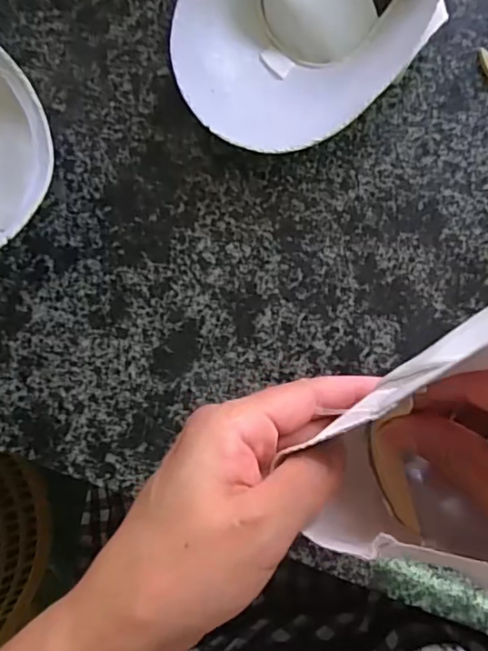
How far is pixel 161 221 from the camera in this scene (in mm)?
321

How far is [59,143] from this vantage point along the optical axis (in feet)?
1.081

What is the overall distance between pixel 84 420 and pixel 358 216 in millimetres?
186

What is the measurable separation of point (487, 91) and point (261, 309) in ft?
0.569

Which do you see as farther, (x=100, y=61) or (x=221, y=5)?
(x=100, y=61)

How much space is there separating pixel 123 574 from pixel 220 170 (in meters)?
0.216

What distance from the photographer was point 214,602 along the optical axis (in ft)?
0.613

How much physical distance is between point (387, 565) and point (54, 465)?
185 mm

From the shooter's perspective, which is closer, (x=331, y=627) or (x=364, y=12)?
(x=364, y=12)

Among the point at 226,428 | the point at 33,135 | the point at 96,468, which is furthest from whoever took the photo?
the point at 96,468

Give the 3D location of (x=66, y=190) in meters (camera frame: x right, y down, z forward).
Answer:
(-0.099, -0.076, 0.327)

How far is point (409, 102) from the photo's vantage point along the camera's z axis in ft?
1.043

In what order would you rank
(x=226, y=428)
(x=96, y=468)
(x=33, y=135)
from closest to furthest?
(x=226, y=428) < (x=33, y=135) < (x=96, y=468)

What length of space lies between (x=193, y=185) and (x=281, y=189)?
49mm

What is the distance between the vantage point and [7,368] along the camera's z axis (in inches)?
12.60

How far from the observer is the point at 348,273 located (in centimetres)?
31.2

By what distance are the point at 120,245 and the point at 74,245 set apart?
26mm

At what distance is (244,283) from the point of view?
315mm

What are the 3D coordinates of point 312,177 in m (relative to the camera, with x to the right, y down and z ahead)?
(0.038, -0.082, 0.318)

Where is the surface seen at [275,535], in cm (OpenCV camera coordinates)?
(1.1, 7.2, 19.5)

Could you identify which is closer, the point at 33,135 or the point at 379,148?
the point at 33,135

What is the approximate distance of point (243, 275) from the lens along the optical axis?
316 millimetres

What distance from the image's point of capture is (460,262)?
30.8 centimetres
